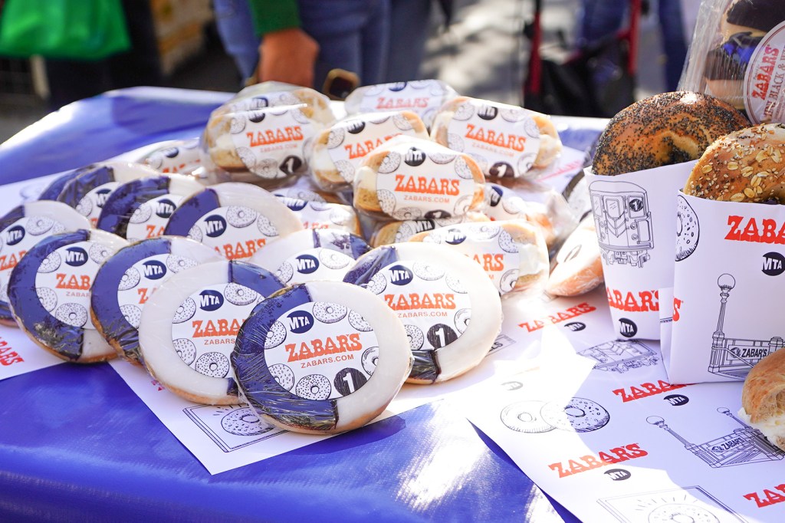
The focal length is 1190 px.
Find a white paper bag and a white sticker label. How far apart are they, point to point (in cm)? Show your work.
White paper bag: at (636, 242), depth ~ 72.6 cm
White sticker label: at (321, 350), depth ~ 66.5 cm
Gap in the image plane ~ 19.8 cm
Depth gap = 72.6 - 66.5 = 6.1 cm
Straight-line distance = sqrt(gap in the image plane**2 + depth gap**2) = sqrt(19.8**2 + 6.1**2) = 20.7 cm
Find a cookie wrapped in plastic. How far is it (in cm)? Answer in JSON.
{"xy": [321, 358], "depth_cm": 66.4}
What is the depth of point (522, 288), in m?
0.789
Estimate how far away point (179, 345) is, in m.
0.698
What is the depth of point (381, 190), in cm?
81.9
